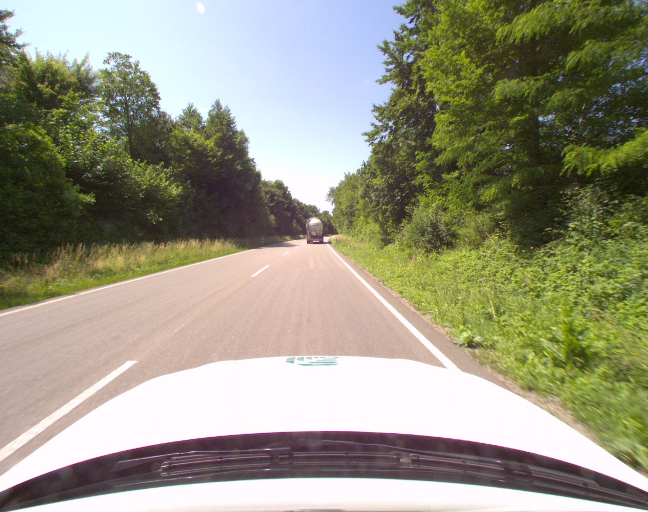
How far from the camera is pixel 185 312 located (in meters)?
6.41

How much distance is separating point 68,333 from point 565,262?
9.73m

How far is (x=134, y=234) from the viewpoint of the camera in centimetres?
2040

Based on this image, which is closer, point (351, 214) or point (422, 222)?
point (422, 222)

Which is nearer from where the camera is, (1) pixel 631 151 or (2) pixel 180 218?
(1) pixel 631 151

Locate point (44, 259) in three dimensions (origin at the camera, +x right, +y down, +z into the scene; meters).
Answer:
(-10.70, 0.13, 12.06)

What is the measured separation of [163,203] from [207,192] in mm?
13722

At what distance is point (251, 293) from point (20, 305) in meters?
4.95

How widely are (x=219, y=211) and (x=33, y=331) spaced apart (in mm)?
33480

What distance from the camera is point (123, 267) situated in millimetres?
12602

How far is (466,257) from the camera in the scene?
1305cm

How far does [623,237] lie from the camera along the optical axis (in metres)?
7.46

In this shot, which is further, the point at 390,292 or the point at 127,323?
the point at 390,292

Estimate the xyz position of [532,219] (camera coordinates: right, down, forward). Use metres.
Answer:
(6.11, -1.08, 9.92)

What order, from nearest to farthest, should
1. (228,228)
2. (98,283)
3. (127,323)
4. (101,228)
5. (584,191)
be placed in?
(127,323), (584,191), (98,283), (101,228), (228,228)

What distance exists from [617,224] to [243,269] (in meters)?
12.0

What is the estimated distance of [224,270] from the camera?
13.6 meters

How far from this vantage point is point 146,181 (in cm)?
2350

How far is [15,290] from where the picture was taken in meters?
8.07

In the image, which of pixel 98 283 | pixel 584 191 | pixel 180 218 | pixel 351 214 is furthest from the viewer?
pixel 351 214

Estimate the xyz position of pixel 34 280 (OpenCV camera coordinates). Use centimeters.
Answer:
(-836, 68, 914)

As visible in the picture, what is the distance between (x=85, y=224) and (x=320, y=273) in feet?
43.0

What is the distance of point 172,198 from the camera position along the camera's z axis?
86.1ft
